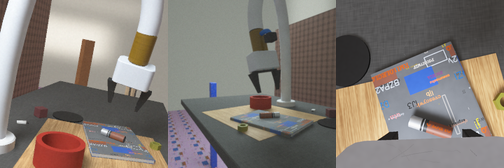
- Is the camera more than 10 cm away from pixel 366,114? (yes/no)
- yes
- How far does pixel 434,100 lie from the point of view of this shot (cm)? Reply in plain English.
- Pixel 434,100 is at a depth of 22.9 cm.
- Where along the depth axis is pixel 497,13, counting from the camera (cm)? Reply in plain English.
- From where the picture was taken, pixel 497,13 is about 23.9 cm away.
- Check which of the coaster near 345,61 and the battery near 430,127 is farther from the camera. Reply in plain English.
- Between the coaster near 345,61 and the battery near 430,127, the more distant from the lens is the coaster.
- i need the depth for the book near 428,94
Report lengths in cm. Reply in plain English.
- From where the picture was taken, the book near 428,94 is about 23.2 cm away.
